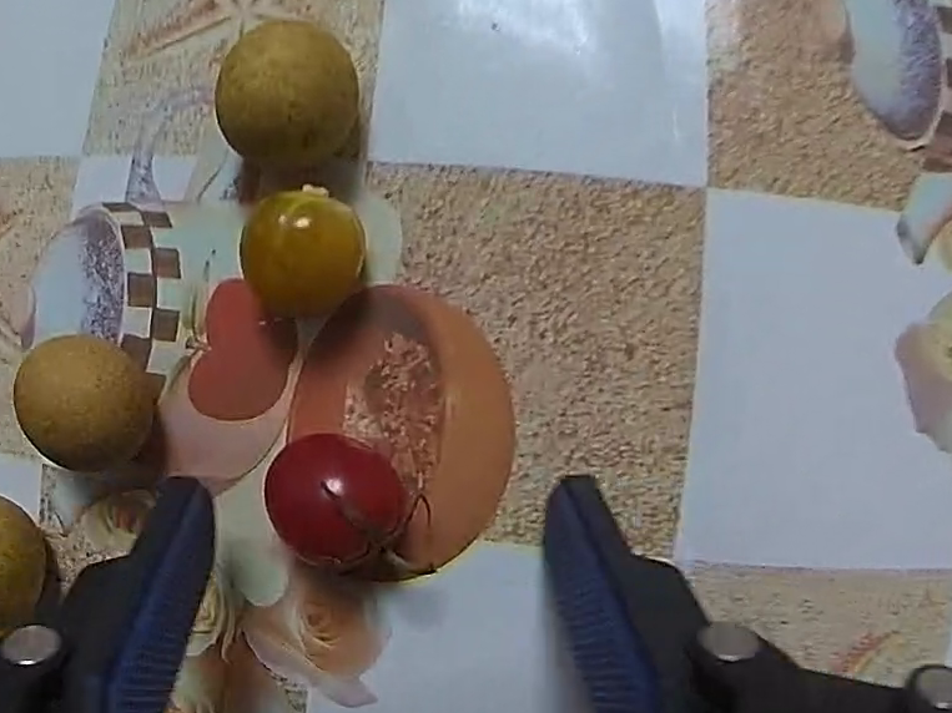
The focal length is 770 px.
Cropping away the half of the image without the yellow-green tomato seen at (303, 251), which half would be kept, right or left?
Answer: left
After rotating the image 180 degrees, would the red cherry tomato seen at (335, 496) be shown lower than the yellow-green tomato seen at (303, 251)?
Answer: no
